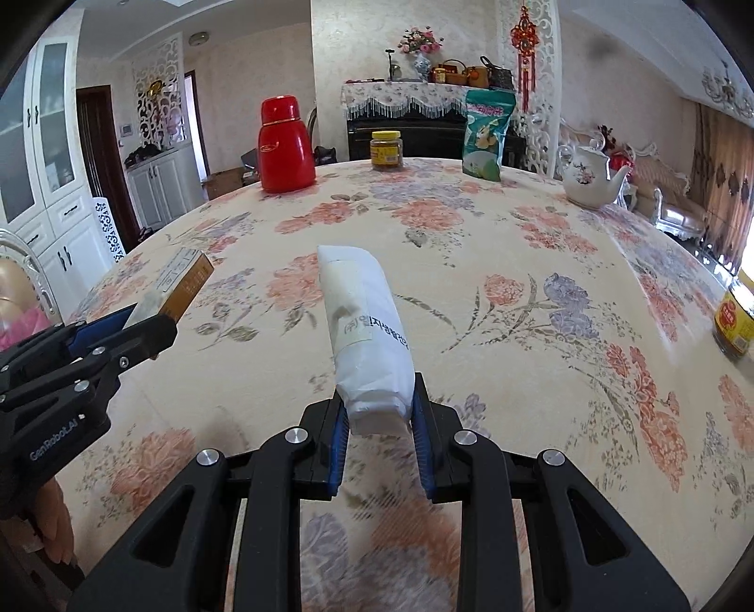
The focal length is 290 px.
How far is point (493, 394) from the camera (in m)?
0.18
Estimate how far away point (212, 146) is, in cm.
314.2
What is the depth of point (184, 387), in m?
0.19
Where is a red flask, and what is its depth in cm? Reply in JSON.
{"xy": [286, 160], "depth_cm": 56.4}
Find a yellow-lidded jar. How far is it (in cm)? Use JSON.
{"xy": [386, 147], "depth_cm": 66.9}
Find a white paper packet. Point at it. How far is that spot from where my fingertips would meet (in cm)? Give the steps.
Where the fingertips would meet: pixel (382, 391), depth ≈ 12.9 cm
White paper packet: pixel (367, 338), depth ≈ 9.9 cm
Forward = object depth − fingertip depth = 9.9 − 12.9 = -3.0 cm
Right of the fingertips ≈ -0.5 cm
Down from the fingertips ≈ -2.7 cm
Straight-line distance = √(forward² + right² + down²) = √((-3.0)² + (-0.5)² + (-2.7)²) = 4.1 cm
